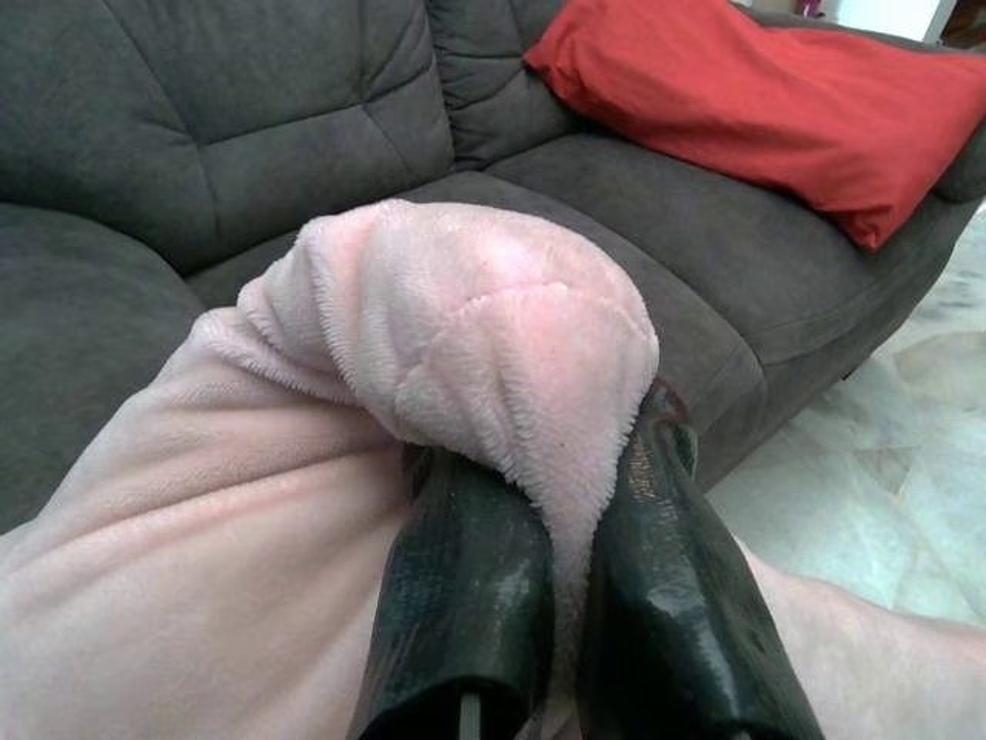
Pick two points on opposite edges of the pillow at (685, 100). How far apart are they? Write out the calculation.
Physical size ≈ 61.2 cm
Opposite edges: (532, 67), (952, 159)
Size in pixels = √((952 − 532)² + (159 − 67)²) = 430 px
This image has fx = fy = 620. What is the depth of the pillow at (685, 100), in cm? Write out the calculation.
Depth = focal length × physical size / size in pixels = 620 × 61.2 / 430 = 88.2 cm
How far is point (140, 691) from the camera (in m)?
0.088
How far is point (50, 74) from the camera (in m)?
0.611
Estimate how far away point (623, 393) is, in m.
0.067
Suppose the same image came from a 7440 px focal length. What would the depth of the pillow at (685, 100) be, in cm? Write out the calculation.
Depth = focal length × physical size / size in pixels = 7440 × 61.2 / 430 = 1058.9 cm
